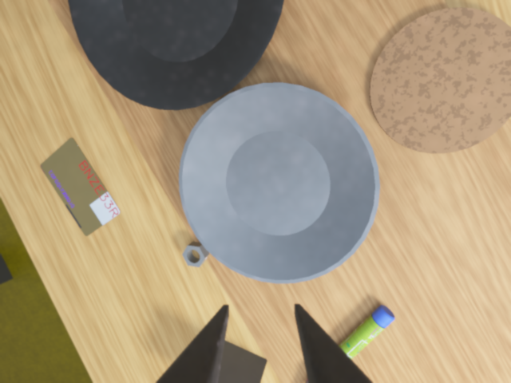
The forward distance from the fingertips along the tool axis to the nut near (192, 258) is 5.8 in.
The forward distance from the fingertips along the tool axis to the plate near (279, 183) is 4.8 in.
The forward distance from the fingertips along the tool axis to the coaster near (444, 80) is 3.5 in.
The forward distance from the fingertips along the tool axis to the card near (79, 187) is 7.1 in.
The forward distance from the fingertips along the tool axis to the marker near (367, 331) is 4.2 in.
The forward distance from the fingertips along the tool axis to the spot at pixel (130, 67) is 5.4 in.
